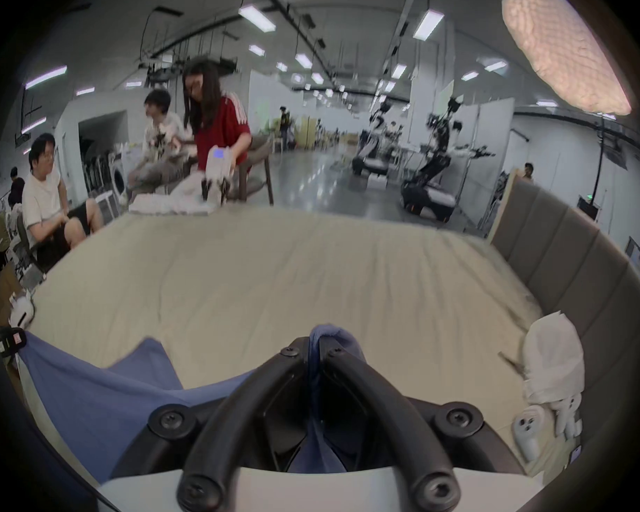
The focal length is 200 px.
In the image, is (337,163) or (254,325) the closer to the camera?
(254,325)

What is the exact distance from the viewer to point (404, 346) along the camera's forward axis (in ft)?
1.106

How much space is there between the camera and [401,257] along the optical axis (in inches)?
22.80

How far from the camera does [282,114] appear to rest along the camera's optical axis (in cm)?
529.3

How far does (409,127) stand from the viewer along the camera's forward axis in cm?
417.2

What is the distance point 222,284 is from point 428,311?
0.490 metres

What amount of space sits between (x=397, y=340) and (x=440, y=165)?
2.331m

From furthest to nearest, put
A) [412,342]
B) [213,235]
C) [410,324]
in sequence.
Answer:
[213,235]
[410,324]
[412,342]

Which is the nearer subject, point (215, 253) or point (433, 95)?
point (215, 253)

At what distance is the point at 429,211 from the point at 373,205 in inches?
27.08

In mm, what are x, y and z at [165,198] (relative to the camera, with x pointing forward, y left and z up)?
(835, 841, 309)

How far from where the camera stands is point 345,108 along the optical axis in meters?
5.289

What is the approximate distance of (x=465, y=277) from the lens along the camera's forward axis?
1.673 feet

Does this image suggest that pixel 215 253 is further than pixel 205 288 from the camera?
Yes

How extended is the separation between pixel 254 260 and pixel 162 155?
4.952ft

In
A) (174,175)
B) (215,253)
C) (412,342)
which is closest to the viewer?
(412,342)

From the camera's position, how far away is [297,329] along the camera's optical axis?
359 mm

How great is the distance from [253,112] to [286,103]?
1135mm

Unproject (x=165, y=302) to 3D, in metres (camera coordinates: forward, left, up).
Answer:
(0.356, 0.354, -0.109)

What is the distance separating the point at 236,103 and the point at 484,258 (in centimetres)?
140.1

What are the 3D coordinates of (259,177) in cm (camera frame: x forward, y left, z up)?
(139.2, 45.8, 59.6)

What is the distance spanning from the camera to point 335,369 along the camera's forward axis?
0.248 ft

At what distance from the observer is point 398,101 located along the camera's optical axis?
4801 mm
